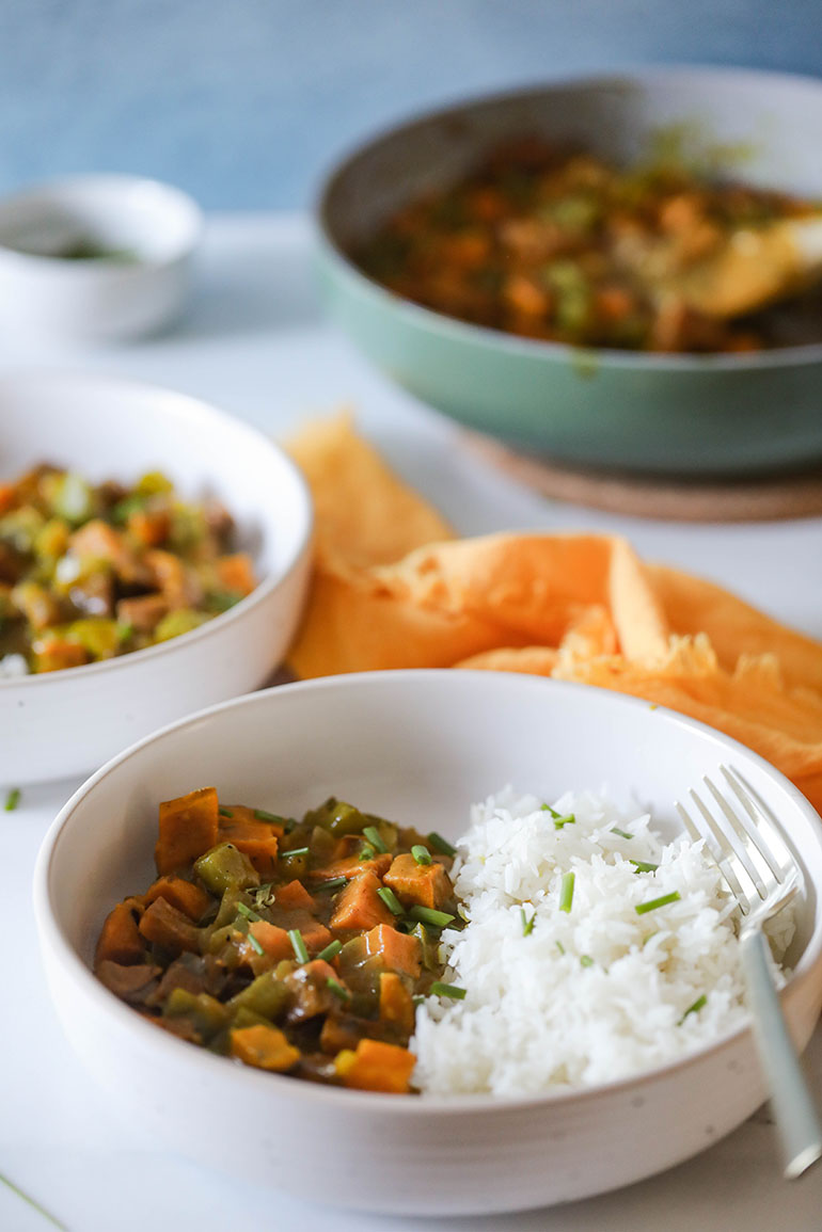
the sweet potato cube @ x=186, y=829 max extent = 27 millimetres
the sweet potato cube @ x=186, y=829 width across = 17 millimetres
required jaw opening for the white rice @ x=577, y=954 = 86 millimetres
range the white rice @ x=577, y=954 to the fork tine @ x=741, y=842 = 63 millimetres
